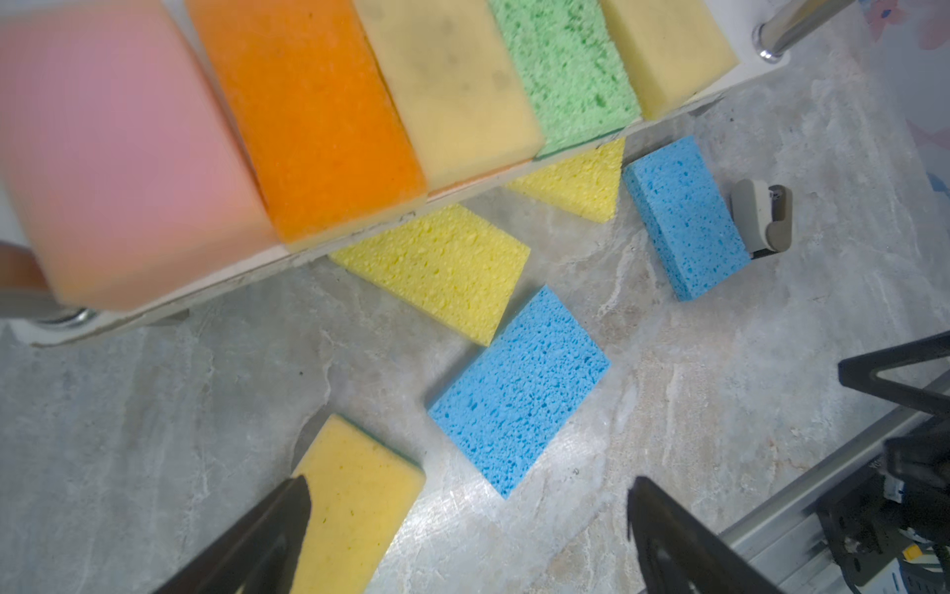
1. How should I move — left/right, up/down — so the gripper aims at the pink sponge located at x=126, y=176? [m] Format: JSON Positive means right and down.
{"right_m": -0.125, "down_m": -0.072}
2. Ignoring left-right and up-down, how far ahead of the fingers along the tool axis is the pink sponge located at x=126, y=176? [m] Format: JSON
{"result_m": 0.066}
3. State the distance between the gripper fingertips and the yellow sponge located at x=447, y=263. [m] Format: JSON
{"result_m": 0.153}
